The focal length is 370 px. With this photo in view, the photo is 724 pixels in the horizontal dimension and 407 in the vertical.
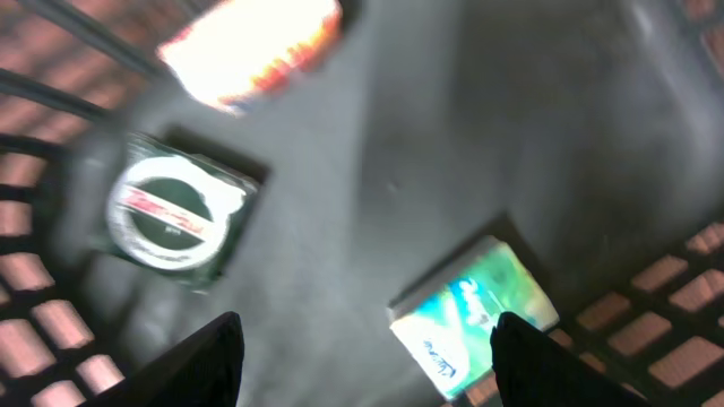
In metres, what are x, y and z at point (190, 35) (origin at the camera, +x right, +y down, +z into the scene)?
(-0.073, -0.071, 0.152)

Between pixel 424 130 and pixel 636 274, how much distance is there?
0.143 m

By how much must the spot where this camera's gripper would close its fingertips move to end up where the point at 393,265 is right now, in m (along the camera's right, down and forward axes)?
(0.017, 0.002, 0.118)

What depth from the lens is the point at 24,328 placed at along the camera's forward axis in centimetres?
16.7

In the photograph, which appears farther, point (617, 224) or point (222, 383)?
point (617, 224)

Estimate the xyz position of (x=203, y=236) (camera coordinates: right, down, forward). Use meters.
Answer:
(-0.082, 0.016, 0.186)

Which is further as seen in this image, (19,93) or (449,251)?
(449,251)

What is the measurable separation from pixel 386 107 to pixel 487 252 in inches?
3.79

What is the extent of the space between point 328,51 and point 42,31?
0.123 metres

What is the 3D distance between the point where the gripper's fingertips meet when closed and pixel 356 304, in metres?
0.121

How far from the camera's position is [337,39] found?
0.204m

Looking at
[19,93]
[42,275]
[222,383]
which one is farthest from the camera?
[42,275]

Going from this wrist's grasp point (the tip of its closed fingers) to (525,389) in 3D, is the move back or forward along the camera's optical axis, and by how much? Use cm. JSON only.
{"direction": "back", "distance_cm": 1.7}

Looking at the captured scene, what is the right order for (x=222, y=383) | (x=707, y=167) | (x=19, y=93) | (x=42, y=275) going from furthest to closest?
(x=707, y=167) > (x=42, y=275) > (x=19, y=93) > (x=222, y=383)

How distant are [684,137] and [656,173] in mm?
26

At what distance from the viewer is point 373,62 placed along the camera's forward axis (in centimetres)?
20.6

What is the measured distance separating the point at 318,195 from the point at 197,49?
0.307ft

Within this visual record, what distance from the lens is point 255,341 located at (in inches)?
8.39

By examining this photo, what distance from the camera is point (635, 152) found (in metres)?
0.210

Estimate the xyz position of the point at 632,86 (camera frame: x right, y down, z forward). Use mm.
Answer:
(154, -68, 209)

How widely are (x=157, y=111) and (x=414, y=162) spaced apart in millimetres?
145

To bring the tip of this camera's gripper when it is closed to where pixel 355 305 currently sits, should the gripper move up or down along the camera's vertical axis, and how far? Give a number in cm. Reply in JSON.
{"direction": "down", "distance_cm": 2.5}

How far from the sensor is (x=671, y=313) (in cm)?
17.1

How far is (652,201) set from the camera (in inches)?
8.29

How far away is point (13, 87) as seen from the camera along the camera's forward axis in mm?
144

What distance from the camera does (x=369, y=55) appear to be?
0.206 m
